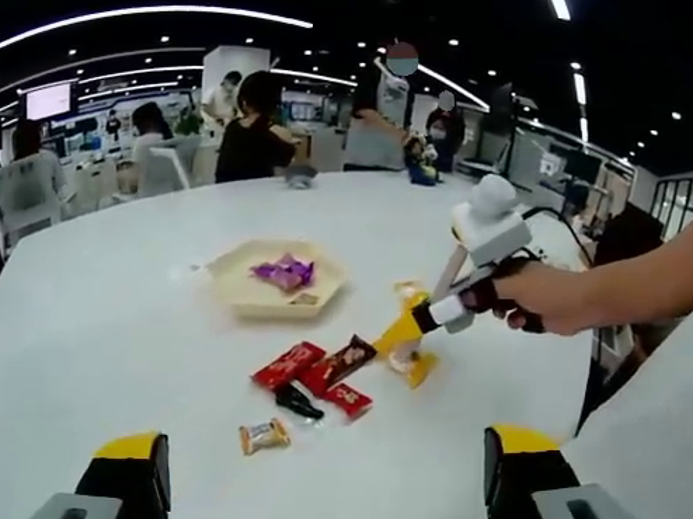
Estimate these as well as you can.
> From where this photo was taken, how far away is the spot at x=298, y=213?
767 millimetres
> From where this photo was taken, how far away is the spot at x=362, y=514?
170 millimetres
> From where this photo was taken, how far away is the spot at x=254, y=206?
788 millimetres
